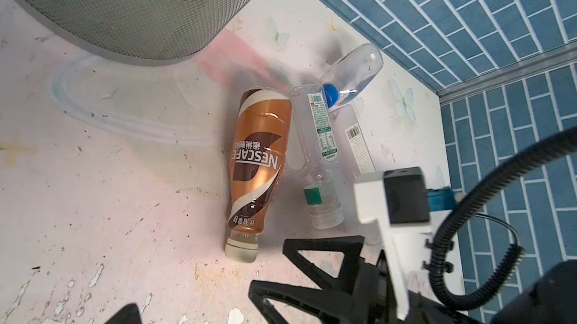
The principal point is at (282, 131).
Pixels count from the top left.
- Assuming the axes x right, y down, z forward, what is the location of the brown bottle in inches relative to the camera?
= (-0.5, -0.6, 10.6)
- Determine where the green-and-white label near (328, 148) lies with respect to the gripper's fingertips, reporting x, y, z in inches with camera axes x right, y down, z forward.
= (2.6, -2.3, 9.1)
